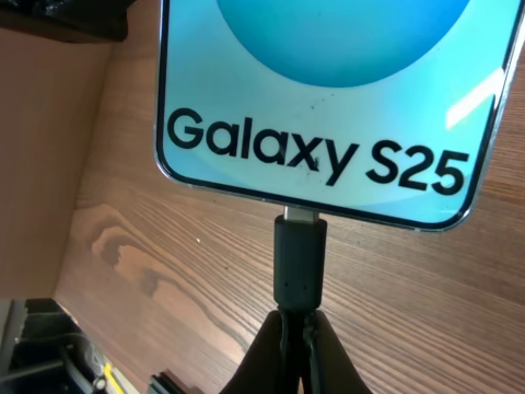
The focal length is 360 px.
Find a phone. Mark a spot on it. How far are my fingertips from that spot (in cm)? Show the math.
Where the fingertips would meet: at (296, 326), depth ≈ 9.5 cm
Phone: at (330, 99), depth ≈ 6.4 cm
Ahead = object depth - fingertip depth = 6.4 - 9.5 = -3.1 cm
Right of the fingertips ≈ 0.6 cm
Down from the fingertips ≈ -5.2 cm
Total distance = √(ahead² + right² + down²) = √((-3.1)² + 0.6² + (-5.2)²) = 6.1 cm
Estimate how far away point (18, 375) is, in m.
2.024
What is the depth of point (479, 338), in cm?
28.6
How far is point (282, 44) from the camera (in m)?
0.063
